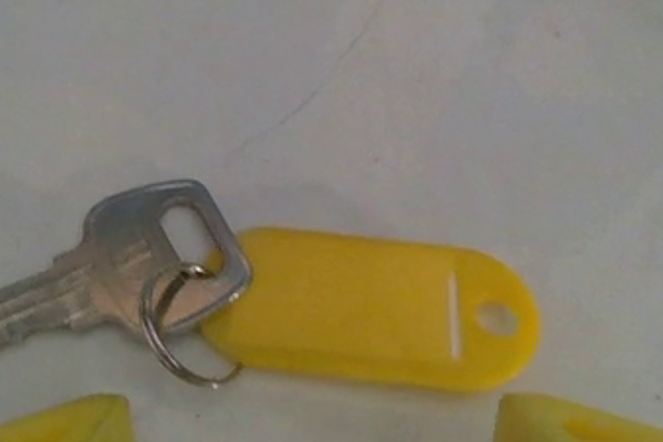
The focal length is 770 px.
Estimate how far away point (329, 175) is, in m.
0.13
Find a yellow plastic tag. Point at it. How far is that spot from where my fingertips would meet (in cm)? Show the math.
Where the fingertips would meet: pixel (315, 433), depth: about 9.4 cm
Yellow plastic tag: pixel (333, 306), depth: about 10.8 cm
Forward = object depth - fingertip depth = 10.8 - 9.4 = 1.4 cm
Right of the fingertips: about 0.3 cm
Down from the fingertips: about -1.3 cm
Straight-line distance = sqrt(forward^2 + right^2 + down^2) = sqrt(1.4^2 + 0.3^2 + (-1.3)^2) = 1.9 cm
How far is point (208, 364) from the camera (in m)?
0.11
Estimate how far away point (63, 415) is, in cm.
8.4
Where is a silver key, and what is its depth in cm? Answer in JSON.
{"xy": [94, 284], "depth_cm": 10.8}
